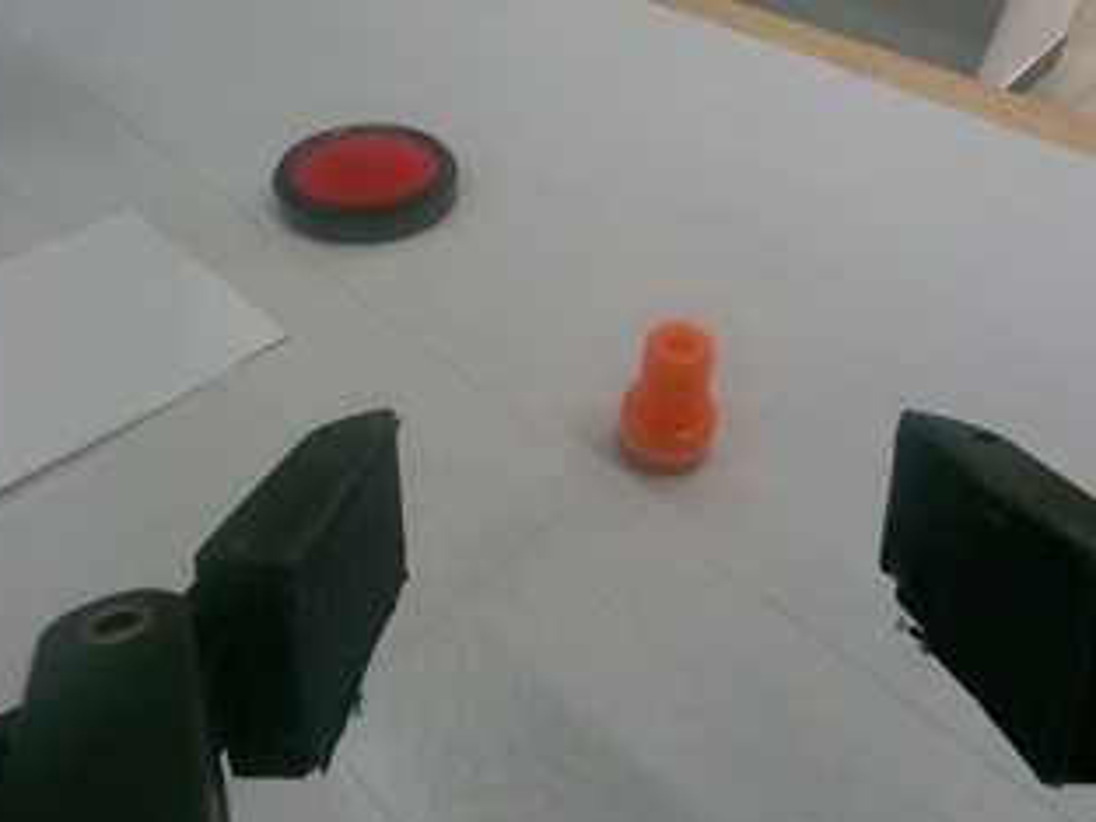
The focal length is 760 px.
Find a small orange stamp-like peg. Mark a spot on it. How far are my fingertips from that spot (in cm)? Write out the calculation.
Where the fingertips would meet: pixel (636, 463), depth ≈ 11.2 cm
Small orange stamp-like peg: pixel (670, 400), depth ≈ 19.5 cm
Forward = object depth − fingertip depth = 19.5 − 11.2 = 8.3 cm
Right of the fingertips ≈ 1.5 cm
Down from the fingertips ≈ -1.1 cm
Distance = √(forward² + right² + down²) = √(8.3² + 1.5² + (-1.1)²) = 8.5 cm
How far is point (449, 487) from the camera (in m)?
0.20
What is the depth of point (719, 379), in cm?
23.6
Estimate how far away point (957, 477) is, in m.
0.08
